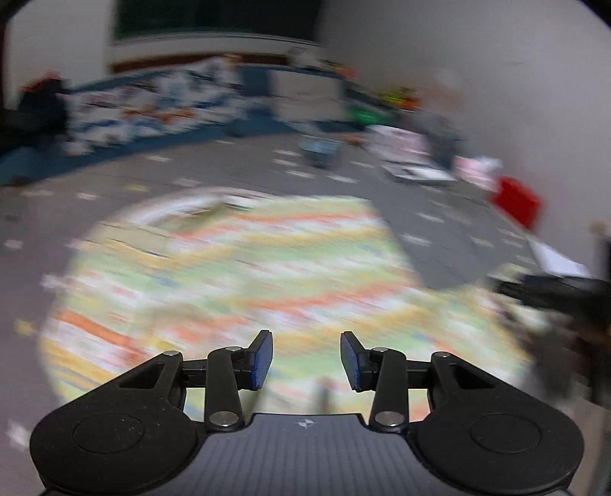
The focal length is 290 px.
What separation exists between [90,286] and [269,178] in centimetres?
29.0

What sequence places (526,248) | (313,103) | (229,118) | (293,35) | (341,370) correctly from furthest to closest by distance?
(293,35)
(313,103)
(229,118)
(526,248)
(341,370)

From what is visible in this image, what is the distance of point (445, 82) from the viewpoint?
152.9 cm

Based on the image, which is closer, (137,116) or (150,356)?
(150,356)

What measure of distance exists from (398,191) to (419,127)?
4.986ft

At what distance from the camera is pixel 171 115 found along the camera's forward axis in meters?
1.391

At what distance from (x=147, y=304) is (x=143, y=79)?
1763 millimetres

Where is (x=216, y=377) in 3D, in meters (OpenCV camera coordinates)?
(-0.027, 0.033, 0.078)

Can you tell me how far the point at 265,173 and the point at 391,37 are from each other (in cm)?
231.8

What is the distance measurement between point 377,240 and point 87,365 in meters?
0.324

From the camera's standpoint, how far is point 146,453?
0.137 ft

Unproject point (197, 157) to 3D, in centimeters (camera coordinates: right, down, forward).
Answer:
(-18.9, -19.0, 43.4)

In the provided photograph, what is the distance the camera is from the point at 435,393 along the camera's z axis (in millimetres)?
78

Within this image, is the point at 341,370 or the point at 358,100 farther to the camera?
the point at 358,100

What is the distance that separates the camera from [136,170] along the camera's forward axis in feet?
1.243

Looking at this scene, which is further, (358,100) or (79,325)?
(358,100)

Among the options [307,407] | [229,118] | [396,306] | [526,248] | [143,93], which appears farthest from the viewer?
[229,118]

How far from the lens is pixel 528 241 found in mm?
452

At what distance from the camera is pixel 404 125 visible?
5.518ft

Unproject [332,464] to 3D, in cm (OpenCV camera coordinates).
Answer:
(0.5, 3.8, 4.6)

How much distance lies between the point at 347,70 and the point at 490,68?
1287 millimetres

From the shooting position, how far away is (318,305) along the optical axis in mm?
250

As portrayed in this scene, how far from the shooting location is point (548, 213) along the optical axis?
1.240 metres
